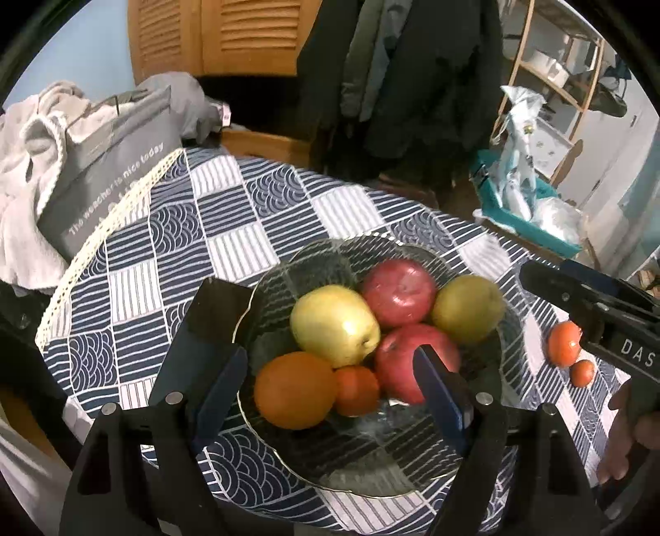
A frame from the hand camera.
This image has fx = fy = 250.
Estimate how far point (327, 427) lies from point (177, 326) in the physical scene. Say it as you would aloud. eighteen centimetres
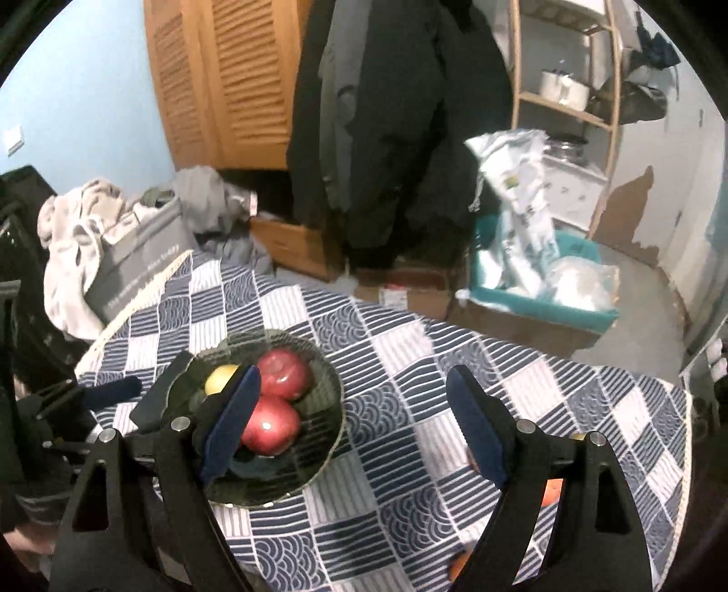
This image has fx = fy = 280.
Estimate how far point (332, 287) lies from point (376, 446) in the physical scene. Say it as you would aloud. seventy-six centimetres
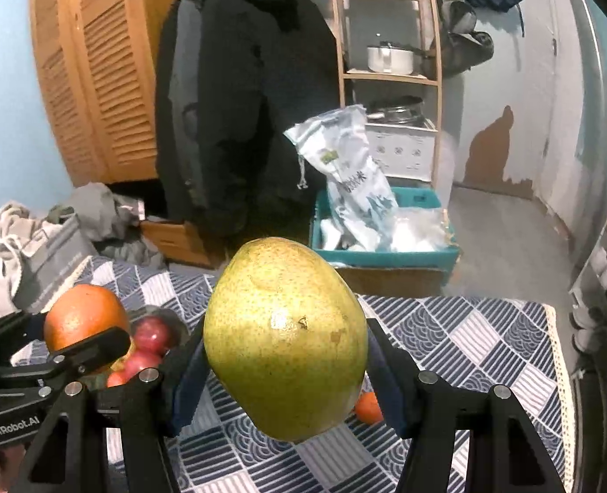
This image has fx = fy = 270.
Estimate how far point (229, 192) lies from point (122, 330) in the physical scene. Say it as you would aloud. fifty-nine centimetres
